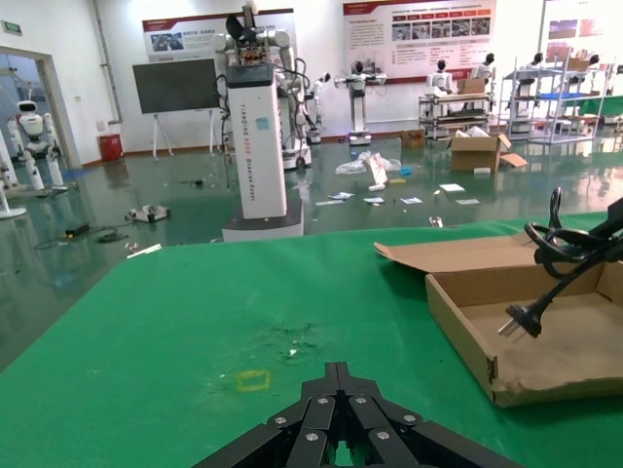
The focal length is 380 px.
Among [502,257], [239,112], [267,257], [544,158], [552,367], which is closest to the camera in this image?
[552,367]

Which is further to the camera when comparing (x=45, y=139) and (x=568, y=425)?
(x=45, y=139)

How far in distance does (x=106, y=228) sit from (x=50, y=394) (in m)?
3.313

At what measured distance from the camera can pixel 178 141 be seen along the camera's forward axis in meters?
6.291

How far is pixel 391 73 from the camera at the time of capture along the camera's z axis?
19.331 ft

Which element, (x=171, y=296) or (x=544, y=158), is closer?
(x=171, y=296)

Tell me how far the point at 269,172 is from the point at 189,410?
193.5 centimetres

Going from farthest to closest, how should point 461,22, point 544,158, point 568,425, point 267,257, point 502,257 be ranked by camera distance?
point 461,22 → point 544,158 → point 267,257 → point 502,257 → point 568,425

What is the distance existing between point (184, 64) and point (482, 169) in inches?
176.16

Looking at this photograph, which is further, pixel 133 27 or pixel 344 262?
pixel 133 27

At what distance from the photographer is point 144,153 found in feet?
21.095

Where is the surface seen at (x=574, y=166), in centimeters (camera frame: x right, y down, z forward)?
(284.6, -70.4, 404.4)

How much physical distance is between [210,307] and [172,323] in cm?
5.9

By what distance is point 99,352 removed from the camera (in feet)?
1.611

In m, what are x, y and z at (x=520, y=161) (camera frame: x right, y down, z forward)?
(2.332, -0.779, 4.181)

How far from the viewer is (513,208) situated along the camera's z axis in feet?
10.038

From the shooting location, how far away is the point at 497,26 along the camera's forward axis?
18.431ft

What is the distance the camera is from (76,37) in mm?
5516

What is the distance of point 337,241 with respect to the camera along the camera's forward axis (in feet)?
2.540

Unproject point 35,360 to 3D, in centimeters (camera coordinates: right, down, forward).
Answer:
(-34.9, 16.3, 48.2)

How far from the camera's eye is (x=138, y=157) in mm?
6342

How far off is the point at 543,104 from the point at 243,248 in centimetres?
581.3

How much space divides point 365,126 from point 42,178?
4.603 m
